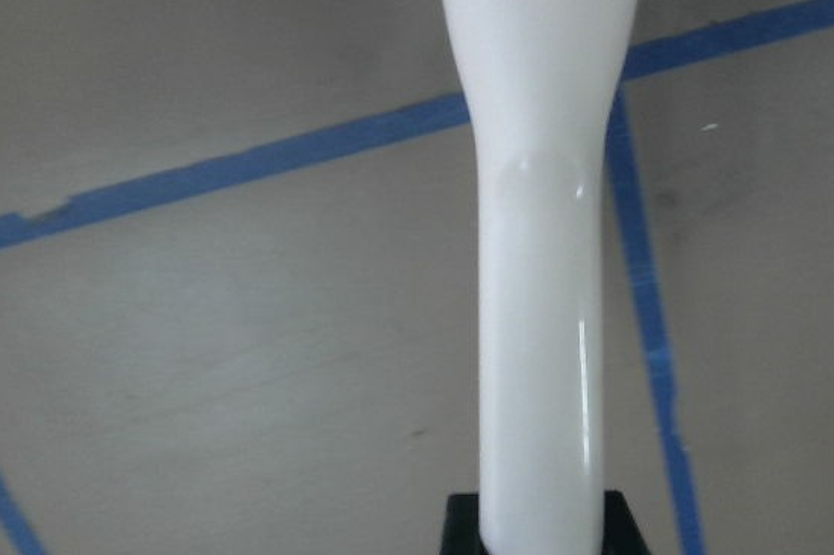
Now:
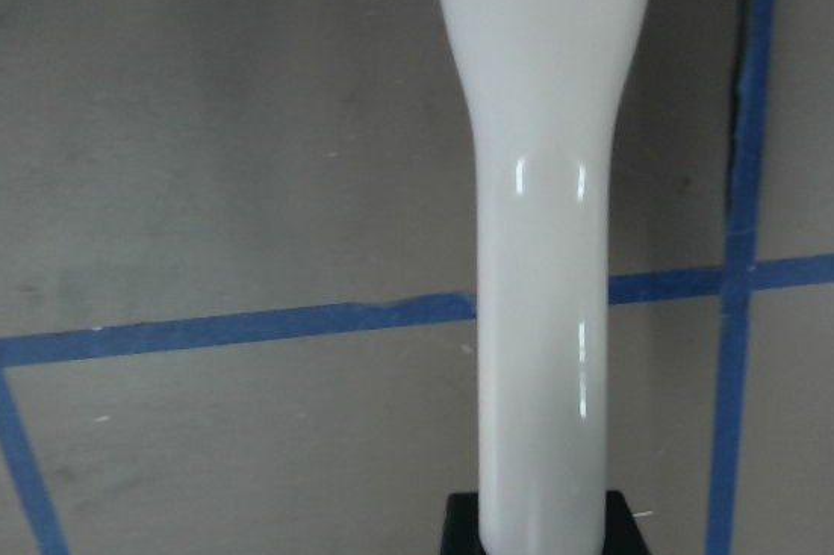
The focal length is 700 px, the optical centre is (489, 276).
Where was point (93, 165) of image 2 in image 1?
out of view
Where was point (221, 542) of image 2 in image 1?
[794, 261]
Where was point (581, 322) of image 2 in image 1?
moved
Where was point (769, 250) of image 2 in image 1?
out of view
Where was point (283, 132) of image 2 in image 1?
out of view
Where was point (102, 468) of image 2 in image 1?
[694, 188]
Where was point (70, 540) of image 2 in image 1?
[652, 279]
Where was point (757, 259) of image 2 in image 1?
out of view
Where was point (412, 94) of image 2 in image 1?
out of view
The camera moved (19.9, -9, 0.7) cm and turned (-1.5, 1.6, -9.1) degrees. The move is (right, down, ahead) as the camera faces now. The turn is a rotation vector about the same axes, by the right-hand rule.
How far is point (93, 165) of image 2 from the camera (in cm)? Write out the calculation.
Match in image 1: out of view, so can't triangulate
Estimated depth ≈ 19.9 cm
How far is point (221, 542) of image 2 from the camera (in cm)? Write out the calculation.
Match in image 1: (794, 261)
Lens distortion: small
Corrected for the turn = (794, 261) rotated by (1.5, -1.6, 9.1) degrees = (771, 289)
Shift in x = 771 - 221 = 550 px
Pixels from centre = 771 - 489 = 282 px
Depth = (focal length × move right - pixels from centre × move ahead) / shift = (700 × 19.9 - 282 × 0.7) / 550 = (13930 - 197.4) / 550 = 13732.6 / 550 = 25.0 cm
